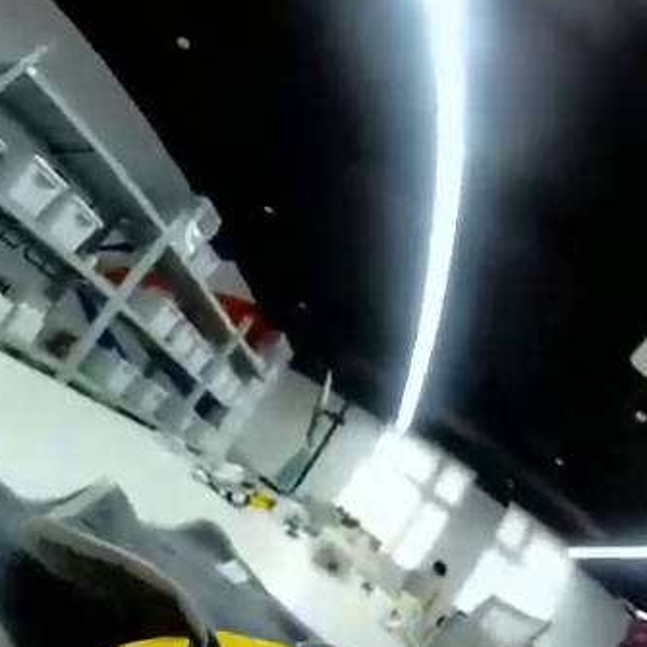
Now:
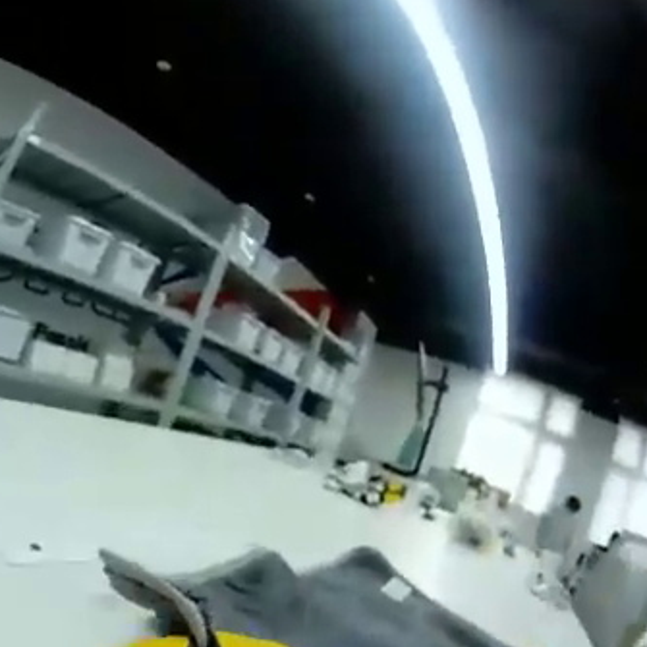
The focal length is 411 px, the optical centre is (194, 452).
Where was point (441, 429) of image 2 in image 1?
[327, 463]
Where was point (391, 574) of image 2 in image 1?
[230, 555]
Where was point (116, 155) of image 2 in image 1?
[103, 113]
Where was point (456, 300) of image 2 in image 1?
[379, 348]
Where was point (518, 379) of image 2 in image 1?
[420, 441]
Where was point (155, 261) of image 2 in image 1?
[98, 224]
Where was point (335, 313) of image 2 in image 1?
[255, 327]
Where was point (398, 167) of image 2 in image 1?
[366, 208]
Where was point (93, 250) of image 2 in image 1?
[44, 194]
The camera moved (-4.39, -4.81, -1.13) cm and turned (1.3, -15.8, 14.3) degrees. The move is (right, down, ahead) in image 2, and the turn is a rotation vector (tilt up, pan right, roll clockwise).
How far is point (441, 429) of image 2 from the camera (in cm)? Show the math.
Same point in image 1: (327, 463)
Lens distortion: too large to triangulate
Depth by eye ≈ 530.7 cm
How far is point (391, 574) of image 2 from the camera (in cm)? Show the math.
Same point in image 1: (230, 555)
Lens distortion: too large to triangulate
Depth by eye ≈ 47.8 cm
